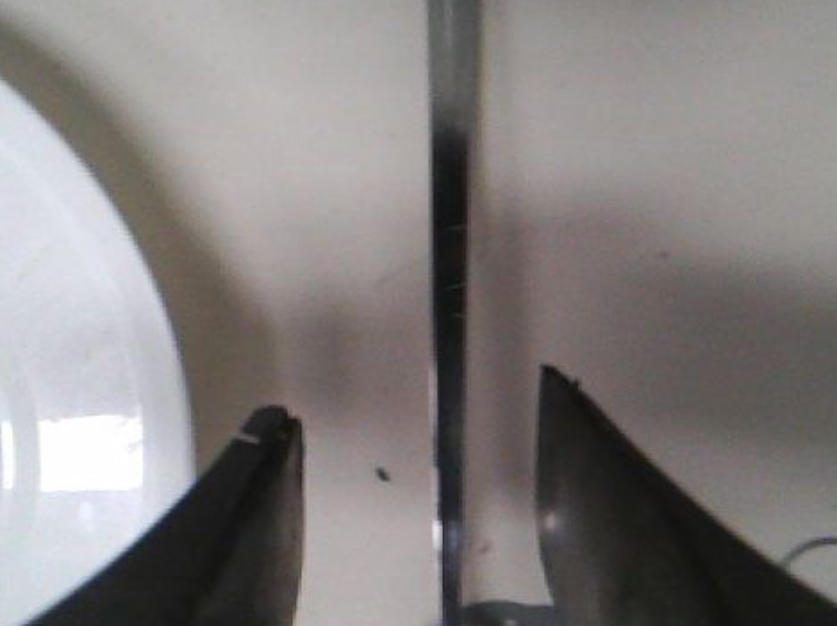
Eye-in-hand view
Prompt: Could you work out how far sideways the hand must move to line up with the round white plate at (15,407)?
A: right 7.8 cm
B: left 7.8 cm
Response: B

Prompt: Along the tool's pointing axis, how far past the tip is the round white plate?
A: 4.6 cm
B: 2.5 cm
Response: A

